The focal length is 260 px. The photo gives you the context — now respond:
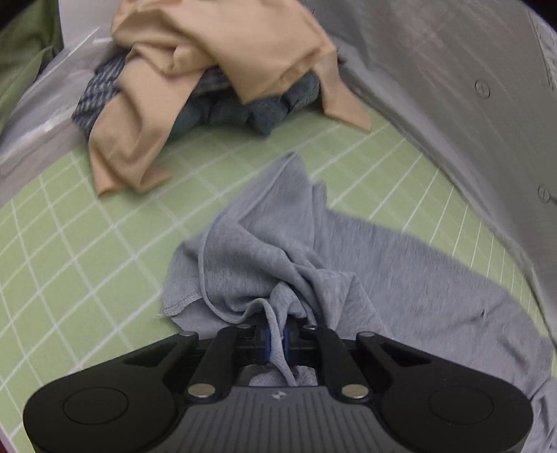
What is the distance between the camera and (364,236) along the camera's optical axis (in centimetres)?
24.8

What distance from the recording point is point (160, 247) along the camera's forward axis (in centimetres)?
19.9

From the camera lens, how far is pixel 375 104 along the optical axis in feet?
1.243

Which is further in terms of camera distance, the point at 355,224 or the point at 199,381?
the point at 355,224

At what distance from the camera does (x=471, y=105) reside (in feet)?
0.875

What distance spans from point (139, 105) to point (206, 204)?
0.108 m

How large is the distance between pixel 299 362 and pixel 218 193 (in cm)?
18.0

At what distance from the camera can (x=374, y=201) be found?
0.277m

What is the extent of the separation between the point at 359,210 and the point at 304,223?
8.0 cm

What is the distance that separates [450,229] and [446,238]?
24mm

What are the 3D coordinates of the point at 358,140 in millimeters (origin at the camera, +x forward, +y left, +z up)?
(323, -112, 157)

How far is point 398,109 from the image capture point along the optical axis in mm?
360

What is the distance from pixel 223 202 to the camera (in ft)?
0.754

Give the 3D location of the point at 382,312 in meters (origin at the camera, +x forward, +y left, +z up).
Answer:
(0.217, -0.095, -0.052)

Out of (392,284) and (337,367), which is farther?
(392,284)

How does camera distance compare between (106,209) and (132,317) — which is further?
(106,209)

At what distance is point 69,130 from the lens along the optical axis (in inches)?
8.94

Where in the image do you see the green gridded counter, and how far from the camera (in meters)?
[87,251], 0.180 meters

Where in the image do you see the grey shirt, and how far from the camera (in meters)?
(366, 251), 0.242 meters
